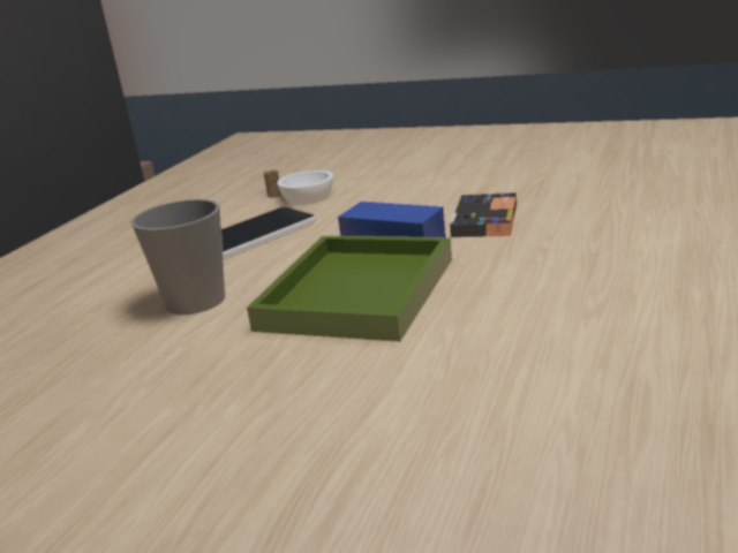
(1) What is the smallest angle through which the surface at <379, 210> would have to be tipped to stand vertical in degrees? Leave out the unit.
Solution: 90
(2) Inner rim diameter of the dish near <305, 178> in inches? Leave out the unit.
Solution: 2.3
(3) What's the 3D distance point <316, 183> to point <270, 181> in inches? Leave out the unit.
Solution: 3.0
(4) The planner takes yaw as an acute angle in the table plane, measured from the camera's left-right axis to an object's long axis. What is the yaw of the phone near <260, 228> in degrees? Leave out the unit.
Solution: 42
